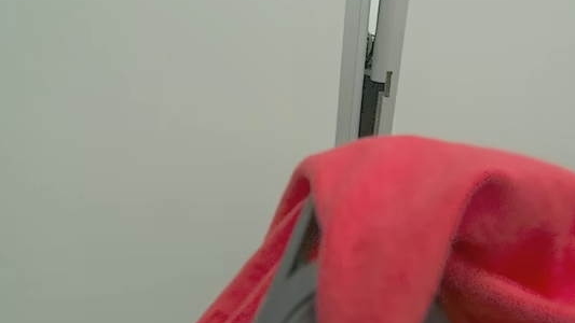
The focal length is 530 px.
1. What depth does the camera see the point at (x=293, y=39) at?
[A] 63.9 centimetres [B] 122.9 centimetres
A
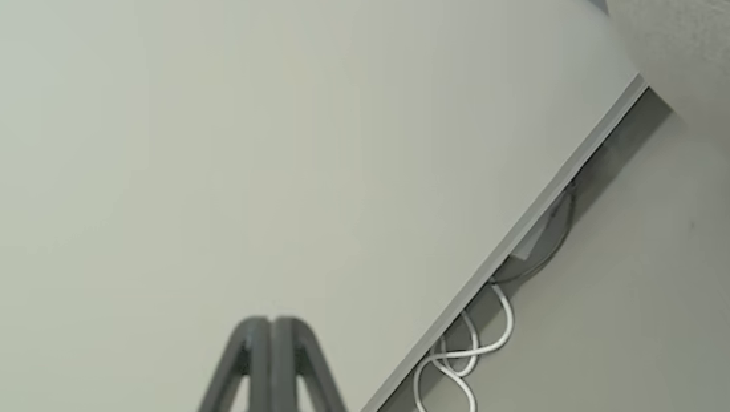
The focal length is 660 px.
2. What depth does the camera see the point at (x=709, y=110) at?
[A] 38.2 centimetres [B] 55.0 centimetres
A
